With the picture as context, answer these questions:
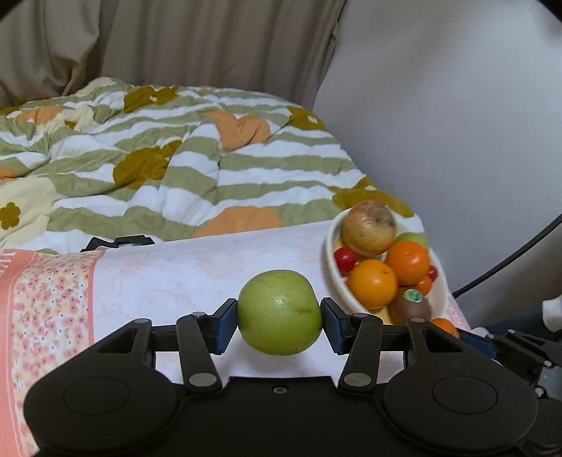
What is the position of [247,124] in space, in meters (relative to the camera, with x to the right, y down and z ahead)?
(-0.110, -0.400, 0.799)

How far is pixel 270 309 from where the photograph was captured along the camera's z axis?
134 millimetres

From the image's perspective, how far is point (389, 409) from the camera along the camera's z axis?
46 millimetres

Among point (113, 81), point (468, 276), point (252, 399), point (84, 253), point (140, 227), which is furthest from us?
point (113, 81)

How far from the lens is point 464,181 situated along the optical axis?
2.162 feet

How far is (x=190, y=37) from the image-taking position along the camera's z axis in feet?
2.789

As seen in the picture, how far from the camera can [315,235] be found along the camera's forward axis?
36.4 centimetres

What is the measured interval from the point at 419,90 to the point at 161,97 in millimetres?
972

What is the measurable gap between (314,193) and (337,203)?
64 millimetres

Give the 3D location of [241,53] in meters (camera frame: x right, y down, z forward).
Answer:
(-0.191, -0.934, 1.014)

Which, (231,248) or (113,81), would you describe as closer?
(231,248)

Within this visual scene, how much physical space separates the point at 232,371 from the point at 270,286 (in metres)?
0.124

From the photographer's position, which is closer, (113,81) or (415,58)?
(415,58)

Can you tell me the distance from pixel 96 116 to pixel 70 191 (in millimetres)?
385

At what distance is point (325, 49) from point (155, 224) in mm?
1161

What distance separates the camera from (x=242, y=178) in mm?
686

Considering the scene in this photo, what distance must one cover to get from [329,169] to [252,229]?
1.378 ft

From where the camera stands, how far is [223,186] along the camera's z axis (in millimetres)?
644

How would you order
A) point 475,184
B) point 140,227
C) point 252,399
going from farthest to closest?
point 475,184, point 140,227, point 252,399

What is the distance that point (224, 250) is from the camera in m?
0.301

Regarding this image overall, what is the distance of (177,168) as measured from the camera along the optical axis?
0.548 metres

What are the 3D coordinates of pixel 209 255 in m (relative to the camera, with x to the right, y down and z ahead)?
(-0.081, 0.011, 0.289)

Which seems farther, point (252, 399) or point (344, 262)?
point (344, 262)
